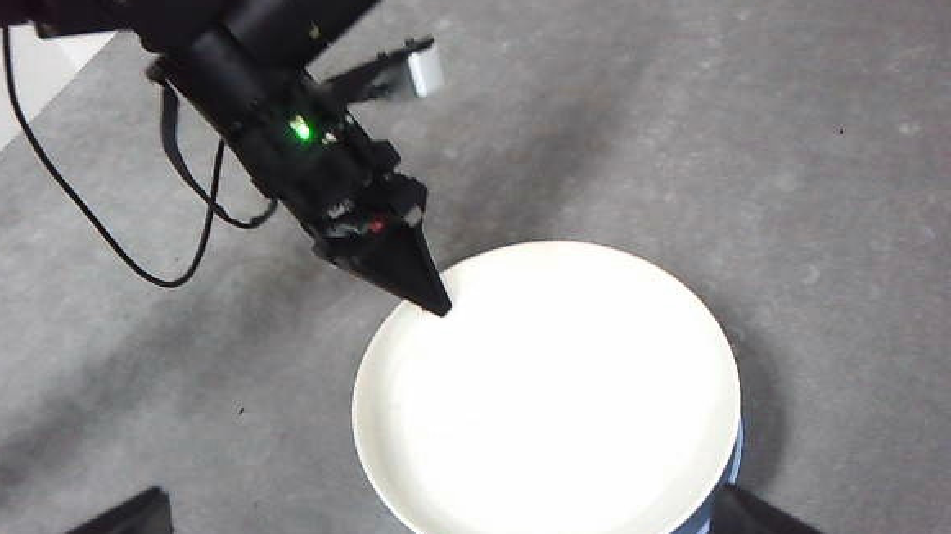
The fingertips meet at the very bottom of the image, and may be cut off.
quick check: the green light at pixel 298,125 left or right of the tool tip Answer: Left
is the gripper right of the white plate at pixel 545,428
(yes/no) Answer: No
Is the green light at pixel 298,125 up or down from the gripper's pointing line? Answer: Up
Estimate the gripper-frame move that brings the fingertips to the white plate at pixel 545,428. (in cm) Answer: Right by 5.9 centimetres, down by 12.8 centimetres, forward by 26.2 centimetres
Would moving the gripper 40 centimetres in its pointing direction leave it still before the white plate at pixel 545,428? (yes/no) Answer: No
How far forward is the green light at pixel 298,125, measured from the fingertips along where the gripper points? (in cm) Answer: 27.1 centimetres
